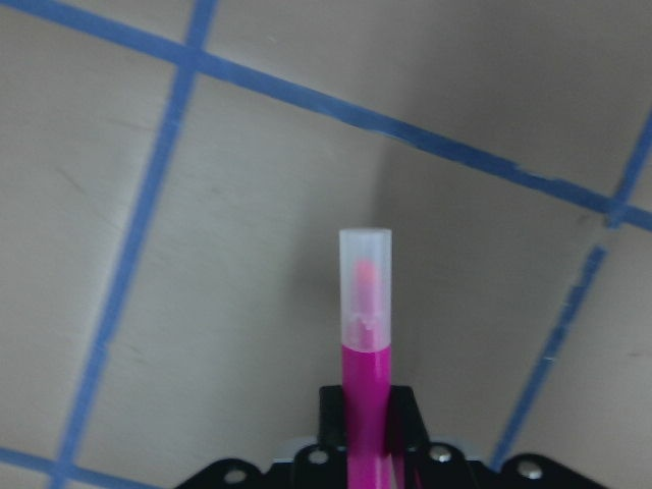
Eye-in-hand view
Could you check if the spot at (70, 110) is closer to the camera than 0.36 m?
yes

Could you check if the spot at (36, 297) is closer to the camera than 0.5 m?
yes

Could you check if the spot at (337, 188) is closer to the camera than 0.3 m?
yes

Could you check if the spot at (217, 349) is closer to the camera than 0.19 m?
no

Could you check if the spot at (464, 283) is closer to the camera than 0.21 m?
no

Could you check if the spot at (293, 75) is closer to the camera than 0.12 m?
no

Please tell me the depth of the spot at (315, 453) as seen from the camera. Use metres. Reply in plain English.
Roughly 0.115 m.

